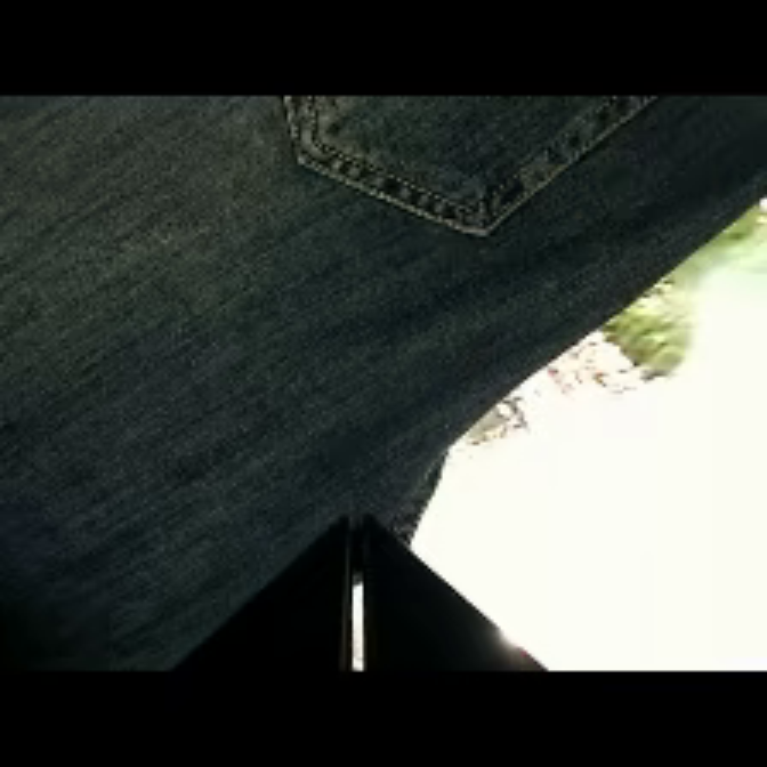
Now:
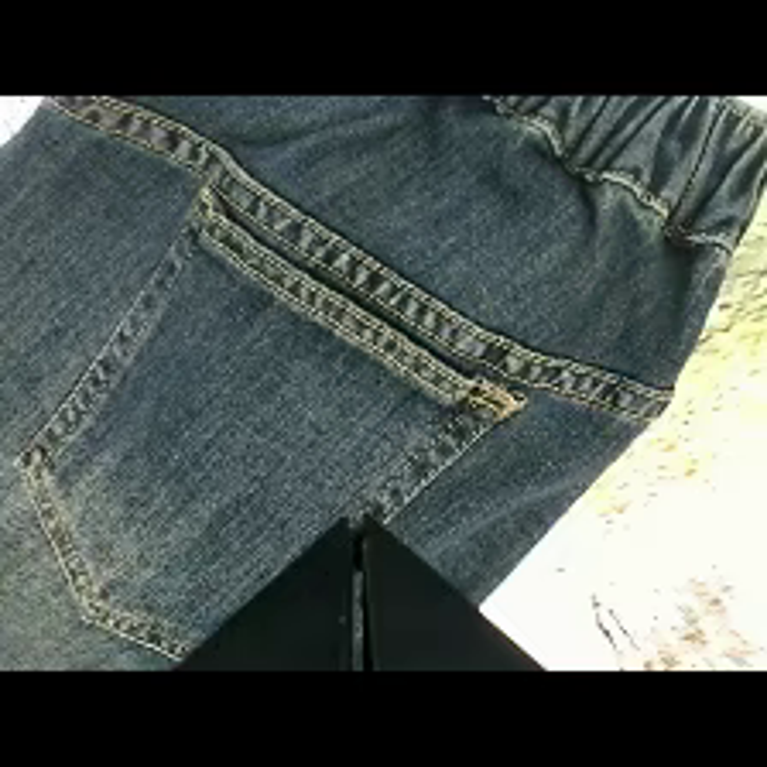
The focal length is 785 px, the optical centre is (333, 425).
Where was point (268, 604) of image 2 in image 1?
on the gripper
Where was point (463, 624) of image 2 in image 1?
on the gripper
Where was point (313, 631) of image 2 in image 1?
on the gripper
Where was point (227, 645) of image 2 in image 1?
on the gripper
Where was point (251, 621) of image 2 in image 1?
on the gripper
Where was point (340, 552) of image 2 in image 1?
on the gripper
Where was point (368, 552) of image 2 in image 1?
on the gripper
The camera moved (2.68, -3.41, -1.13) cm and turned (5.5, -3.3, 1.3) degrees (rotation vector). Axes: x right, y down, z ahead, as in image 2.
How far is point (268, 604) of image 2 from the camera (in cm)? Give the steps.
Same point in image 1: it moves with the camera, so can't triangulate
Estimated depth: about 14.2 cm
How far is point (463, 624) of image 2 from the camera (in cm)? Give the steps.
Same point in image 1: it moves with the camera, so can't triangulate
Estimated depth: about 13.4 cm
